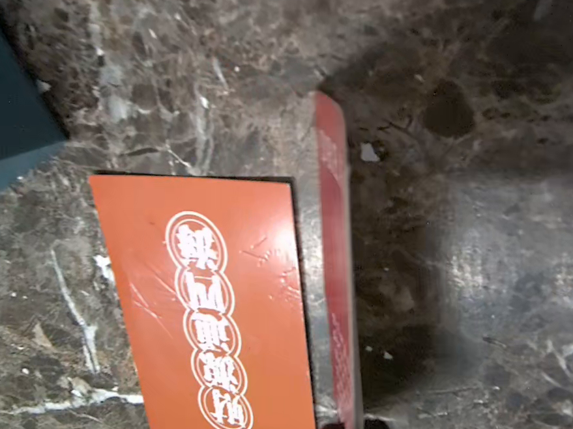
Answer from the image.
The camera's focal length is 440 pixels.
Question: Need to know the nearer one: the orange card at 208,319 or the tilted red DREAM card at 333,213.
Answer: Comparing how far the orange card at 208,319 and the tilted red DREAM card at 333,213 are from the camera, the nearer is the tilted red DREAM card.

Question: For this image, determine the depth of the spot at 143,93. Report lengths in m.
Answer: The spot at 143,93 appears at a camera distance of 0.183m.

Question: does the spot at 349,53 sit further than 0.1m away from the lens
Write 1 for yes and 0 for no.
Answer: 1

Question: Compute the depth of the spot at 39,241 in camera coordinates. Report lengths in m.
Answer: The spot at 39,241 lies at roughly 0.244m from the camera.

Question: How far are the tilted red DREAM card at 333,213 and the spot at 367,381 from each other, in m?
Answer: As the crow flies, the tilted red DREAM card at 333,213 to the spot at 367,381 is 0.071m.

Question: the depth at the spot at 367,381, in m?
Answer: From the viewpoint of this photo, the spot at 367,381 is 0.183m away.

